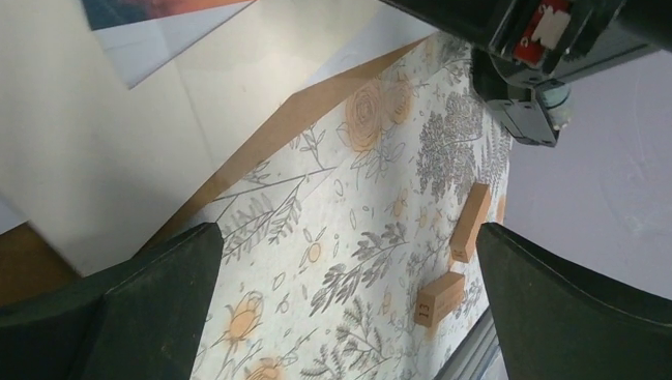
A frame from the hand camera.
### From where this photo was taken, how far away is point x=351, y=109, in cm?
21.8 centimetres

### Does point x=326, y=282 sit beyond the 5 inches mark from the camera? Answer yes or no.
Yes

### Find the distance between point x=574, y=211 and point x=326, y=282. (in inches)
19.0 inches

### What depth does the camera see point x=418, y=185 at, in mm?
307 millimetres

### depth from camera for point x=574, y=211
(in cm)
58.3 centimetres

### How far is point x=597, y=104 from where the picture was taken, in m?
0.547 metres

